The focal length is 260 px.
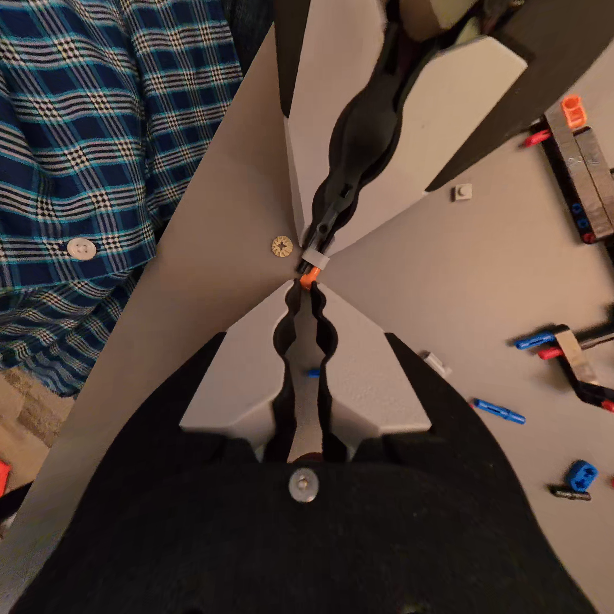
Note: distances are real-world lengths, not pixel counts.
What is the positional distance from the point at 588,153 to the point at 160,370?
10.55 inches

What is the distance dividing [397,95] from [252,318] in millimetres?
105

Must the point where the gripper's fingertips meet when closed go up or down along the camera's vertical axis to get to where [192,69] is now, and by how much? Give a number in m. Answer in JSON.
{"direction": "up", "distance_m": 0.144}

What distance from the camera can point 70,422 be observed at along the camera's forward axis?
189mm

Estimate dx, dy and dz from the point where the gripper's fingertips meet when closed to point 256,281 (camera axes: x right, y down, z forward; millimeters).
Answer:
(-32, -1, 10)

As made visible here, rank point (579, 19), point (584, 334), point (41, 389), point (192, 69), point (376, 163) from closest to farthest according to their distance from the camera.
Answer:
point (579, 19), point (376, 163), point (584, 334), point (192, 69), point (41, 389)

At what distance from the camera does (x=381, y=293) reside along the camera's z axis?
0.150m

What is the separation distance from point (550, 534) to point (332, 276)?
0.606 ft

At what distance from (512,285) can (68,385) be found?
0.351 m

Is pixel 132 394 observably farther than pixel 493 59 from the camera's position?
Yes

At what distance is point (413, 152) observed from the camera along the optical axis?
0.093 meters

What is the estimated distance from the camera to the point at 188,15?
0.527ft

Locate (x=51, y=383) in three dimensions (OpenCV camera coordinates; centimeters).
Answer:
(-24.5, 7.4, 24.7)

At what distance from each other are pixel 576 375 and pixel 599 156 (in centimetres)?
10.6

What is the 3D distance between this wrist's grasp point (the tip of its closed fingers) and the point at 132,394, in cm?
14.6

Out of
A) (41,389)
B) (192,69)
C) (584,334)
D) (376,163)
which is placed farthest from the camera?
(41,389)

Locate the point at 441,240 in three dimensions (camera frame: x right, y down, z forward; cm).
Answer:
(7.5, -3.7, 14.4)

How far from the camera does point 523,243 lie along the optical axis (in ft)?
0.449

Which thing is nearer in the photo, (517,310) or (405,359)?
(405,359)

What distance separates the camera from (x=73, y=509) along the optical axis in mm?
190

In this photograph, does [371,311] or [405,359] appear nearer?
[405,359]

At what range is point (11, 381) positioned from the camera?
108.4 centimetres

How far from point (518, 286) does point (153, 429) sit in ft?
0.570

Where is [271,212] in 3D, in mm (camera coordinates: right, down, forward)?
(-22, -58, 159)

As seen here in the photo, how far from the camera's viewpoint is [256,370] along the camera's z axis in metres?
0.078

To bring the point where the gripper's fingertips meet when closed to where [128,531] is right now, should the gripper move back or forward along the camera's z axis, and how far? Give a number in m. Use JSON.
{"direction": "back", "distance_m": 0.109}

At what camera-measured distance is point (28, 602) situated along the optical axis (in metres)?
0.039
